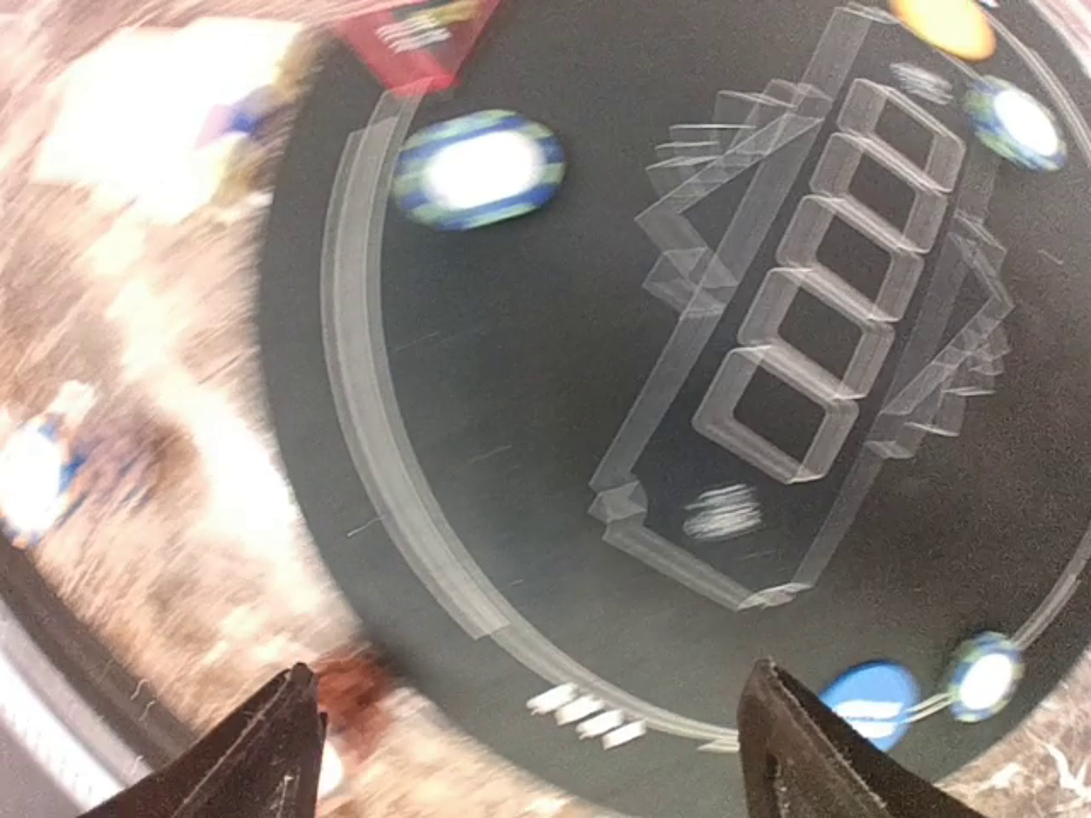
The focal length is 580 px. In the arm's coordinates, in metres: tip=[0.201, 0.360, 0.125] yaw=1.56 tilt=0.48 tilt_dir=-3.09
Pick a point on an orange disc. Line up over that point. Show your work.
Orange disc: at (952, 26)
Spot straight below the gripper: (542, 566)
Offset right in the image ≈ 0.206 m
Offset up in the image ≈ 0.246 m
Image right, in the arm's axes = (cos(yaw), sin(yaw)) = (cos(1.56), sin(1.56)) = (0.011, 1.000)
Image up, in the arm's axes = (-sin(yaw), cos(yaw)) = (-1.000, 0.011)
Move = offset right × image right + offset up × image up = 0.206 × (0.011, 1.000) + 0.246 × (-1.000, 0.011) = (-0.244, 0.209) m
Target = tip + move = (0.201, 0.360) + (-0.244, 0.209) = (-0.043, 0.569) m
Length of the move = √((-0.244)² + 0.209²) = 0.321 m
Lined up already (within 0.02 m)? 0.321 ≥ 0.02, so no
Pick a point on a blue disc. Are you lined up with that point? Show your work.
Blue disc: at (877, 694)
Spot straight below the gripper: (542, 566)
Offset right in the image ≈ 0.138 m
Offset up in the image ≈ -0.062 m
Image right, in the arm's axes = (cos(yaw), sin(yaw)) = (cos(1.56), sin(1.56)) = (0.011, 1.000)
Image up, in the arm's axes = (-sin(yaw), cos(yaw)) = (-1.000, 0.011)
Move = offset right × image right + offset up × image up = 0.138 × (0.011, 1.000) + (-0.062) × (-1.000, 0.011) = (0.064, 0.137) m
Target = tip + move = (0.201, 0.360) + (0.064, 0.137) = (0.265, 0.497) m
Length of the move = √(0.064² + 0.137²) = 0.151 m
Lined up (within 0.02 m)? 0.151 ≥ 0.02, so no
